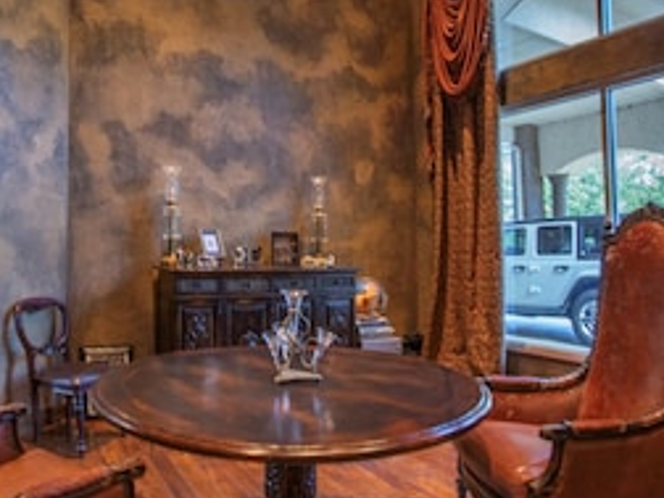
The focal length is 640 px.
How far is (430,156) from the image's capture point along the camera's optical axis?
5680 mm

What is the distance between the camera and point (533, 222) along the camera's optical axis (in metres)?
5.28

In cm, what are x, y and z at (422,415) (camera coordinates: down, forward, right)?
(49, 201, 27)

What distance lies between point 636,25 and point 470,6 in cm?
133

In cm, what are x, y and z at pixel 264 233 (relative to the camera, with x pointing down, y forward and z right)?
(-16, 538, -58)

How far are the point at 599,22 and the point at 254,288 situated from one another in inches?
122

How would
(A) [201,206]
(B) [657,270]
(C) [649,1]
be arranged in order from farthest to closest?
1. (A) [201,206]
2. (C) [649,1]
3. (B) [657,270]

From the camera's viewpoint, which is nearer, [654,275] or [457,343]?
[654,275]

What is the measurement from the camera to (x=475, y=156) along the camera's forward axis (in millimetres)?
5281

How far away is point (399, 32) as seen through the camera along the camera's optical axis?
6.04m

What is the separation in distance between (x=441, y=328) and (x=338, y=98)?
2.20 metres

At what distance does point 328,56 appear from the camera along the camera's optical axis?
5.64 m

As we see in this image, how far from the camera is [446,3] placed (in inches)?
213

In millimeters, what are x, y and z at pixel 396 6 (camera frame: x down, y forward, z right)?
(-2342, 6031, 600)

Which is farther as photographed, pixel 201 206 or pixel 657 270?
pixel 201 206

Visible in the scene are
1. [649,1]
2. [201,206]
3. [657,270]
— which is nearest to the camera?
[657,270]

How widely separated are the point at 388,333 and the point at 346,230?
0.98m

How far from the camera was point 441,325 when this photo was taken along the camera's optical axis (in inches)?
222

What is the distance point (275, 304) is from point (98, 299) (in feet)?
4.27

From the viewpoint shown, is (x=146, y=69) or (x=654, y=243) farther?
(x=146, y=69)

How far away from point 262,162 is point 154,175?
94 cm

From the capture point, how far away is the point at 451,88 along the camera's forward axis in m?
5.31

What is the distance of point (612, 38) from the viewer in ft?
14.6
